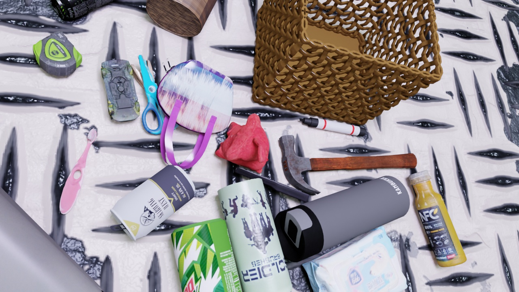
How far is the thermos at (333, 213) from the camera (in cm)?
64.2
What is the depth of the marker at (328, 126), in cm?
73.9
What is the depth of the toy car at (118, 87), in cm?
60.3
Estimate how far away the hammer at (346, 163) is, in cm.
72.6
